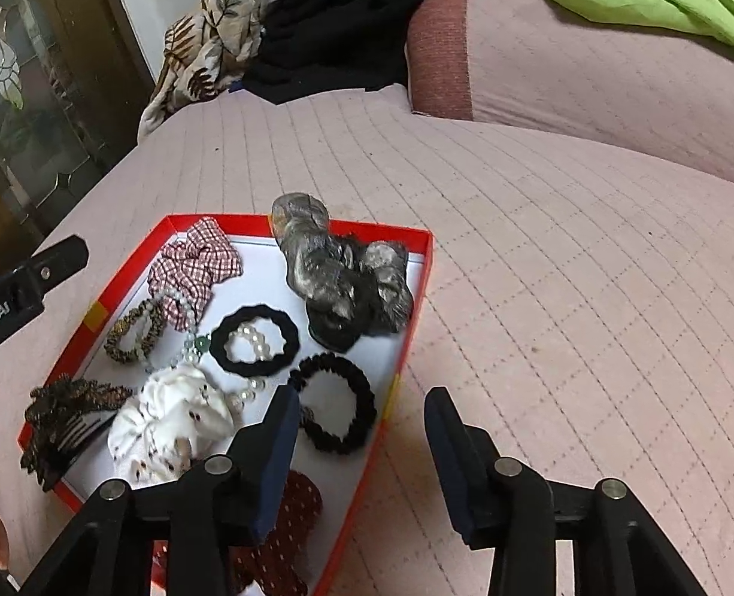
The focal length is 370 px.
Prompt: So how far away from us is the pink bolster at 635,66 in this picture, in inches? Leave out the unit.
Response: 11.8

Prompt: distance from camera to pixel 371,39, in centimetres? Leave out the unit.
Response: 47.7

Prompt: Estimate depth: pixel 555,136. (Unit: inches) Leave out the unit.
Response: 15.1

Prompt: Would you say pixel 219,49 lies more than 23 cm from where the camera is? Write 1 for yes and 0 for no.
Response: 1

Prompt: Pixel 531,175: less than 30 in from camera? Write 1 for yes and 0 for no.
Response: 1

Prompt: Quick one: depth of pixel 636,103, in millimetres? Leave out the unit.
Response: 329

